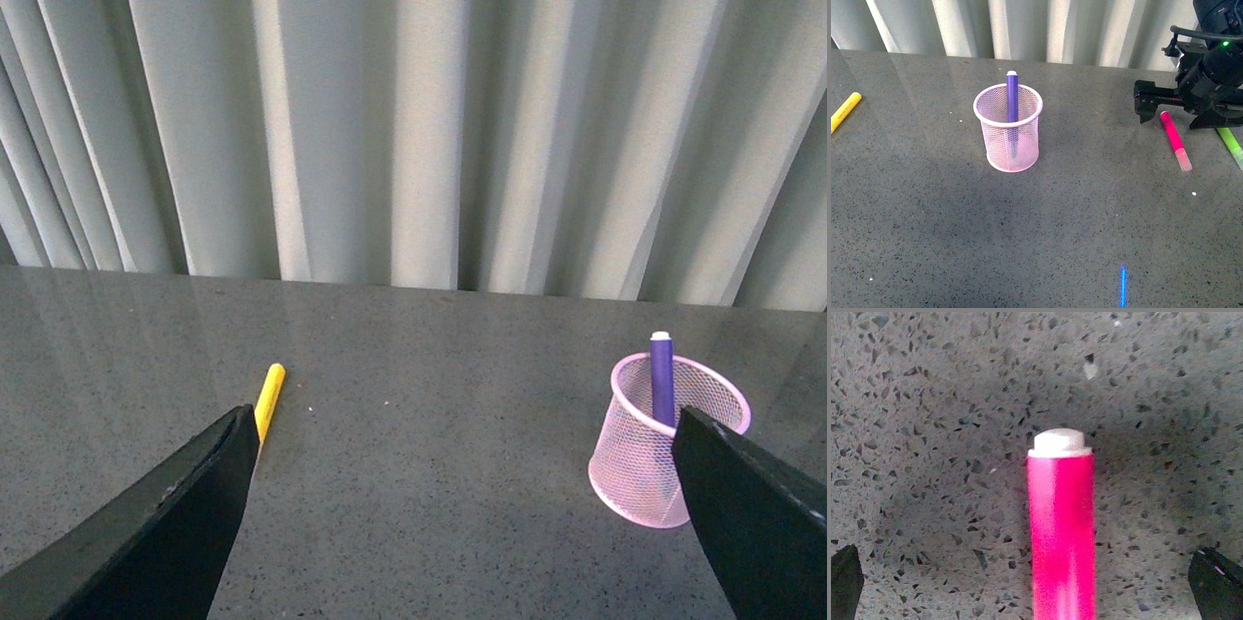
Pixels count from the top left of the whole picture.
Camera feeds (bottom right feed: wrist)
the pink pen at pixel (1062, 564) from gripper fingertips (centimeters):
1.3
